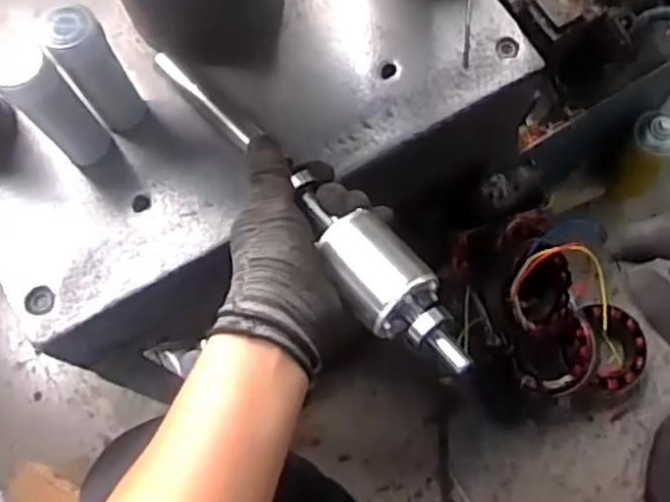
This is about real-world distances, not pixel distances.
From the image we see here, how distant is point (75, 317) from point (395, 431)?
529 mm

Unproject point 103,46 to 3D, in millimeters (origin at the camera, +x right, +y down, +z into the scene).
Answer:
(-159, -142, 504)

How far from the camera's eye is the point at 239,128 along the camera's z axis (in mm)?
532

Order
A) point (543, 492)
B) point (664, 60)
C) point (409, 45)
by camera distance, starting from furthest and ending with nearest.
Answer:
point (543, 492), point (664, 60), point (409, 45)

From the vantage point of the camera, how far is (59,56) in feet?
1.611

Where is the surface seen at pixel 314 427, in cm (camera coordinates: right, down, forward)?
(-2.4, 22.7, 91.7)

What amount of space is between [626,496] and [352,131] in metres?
0.624

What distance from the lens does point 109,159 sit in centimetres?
57.9

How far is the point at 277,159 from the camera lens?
0.494 m

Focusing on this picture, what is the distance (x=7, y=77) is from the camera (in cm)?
47.1

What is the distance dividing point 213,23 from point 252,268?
0.233 meters

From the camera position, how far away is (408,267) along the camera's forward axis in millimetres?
458

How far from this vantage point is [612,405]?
89.9 cm

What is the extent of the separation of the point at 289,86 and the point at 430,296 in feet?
0.745

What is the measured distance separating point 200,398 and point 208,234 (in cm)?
15.8

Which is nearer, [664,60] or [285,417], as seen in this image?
[285,417]

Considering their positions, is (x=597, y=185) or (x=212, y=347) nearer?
(x=212, y=347)

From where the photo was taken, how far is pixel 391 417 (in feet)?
3.092

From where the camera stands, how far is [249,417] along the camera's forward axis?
1.391 ft

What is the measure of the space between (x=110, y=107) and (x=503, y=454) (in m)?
0.638

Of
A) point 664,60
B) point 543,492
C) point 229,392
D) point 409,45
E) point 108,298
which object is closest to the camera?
point 229,392

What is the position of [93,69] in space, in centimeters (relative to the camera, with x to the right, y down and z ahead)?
(-16.9, -12.9, 51.4)

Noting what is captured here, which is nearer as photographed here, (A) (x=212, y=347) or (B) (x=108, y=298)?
(A) (x=212, y=347)
